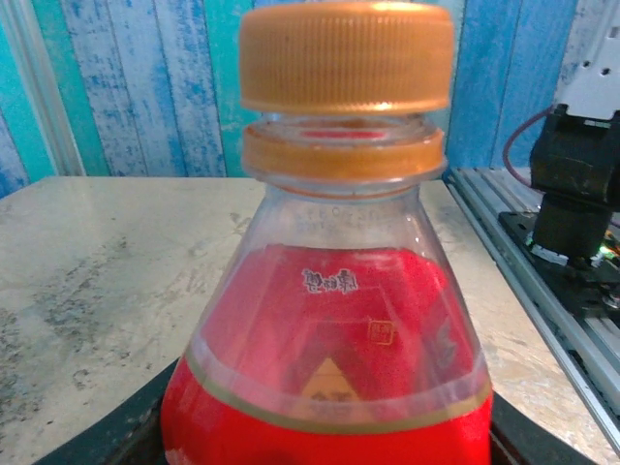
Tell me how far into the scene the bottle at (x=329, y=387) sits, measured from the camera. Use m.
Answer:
0.053 m
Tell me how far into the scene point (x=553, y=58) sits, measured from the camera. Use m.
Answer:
0.588 m
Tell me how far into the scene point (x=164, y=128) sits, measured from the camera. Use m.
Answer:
0.697 m
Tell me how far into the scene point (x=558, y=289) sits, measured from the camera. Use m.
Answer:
0.350 m
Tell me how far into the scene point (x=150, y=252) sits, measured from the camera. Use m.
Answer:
0.437 m
